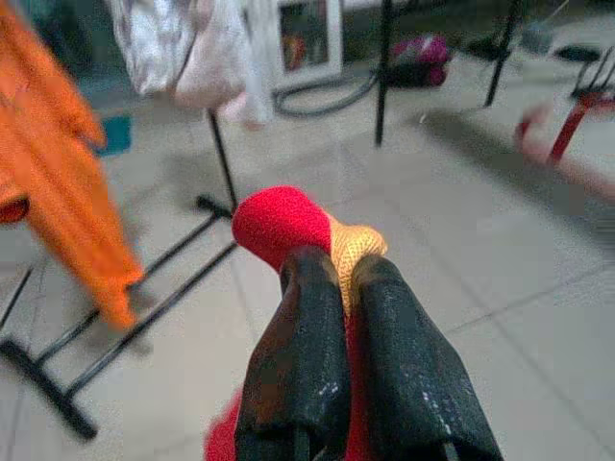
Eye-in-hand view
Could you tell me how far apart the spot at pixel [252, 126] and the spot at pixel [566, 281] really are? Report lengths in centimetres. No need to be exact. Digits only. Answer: 84
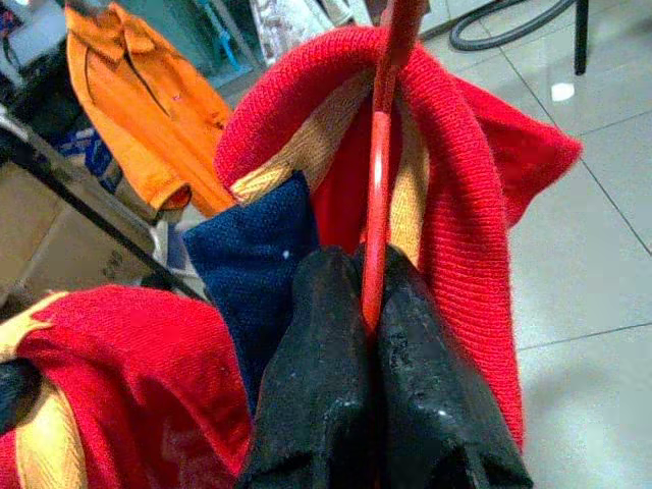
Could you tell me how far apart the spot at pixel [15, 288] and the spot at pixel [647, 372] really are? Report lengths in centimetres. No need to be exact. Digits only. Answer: 141
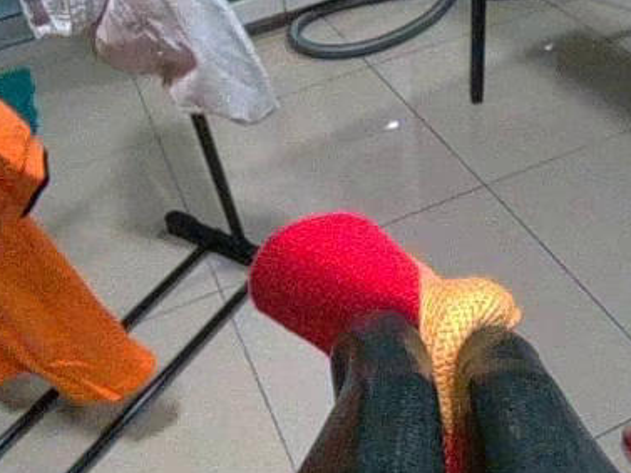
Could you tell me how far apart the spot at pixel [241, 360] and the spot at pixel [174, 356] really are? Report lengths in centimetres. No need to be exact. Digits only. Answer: 11
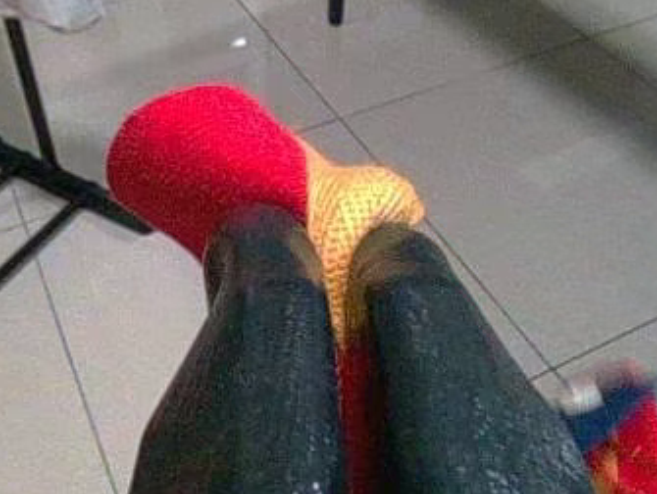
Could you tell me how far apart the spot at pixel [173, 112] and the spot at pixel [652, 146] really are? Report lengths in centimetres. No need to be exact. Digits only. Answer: 123
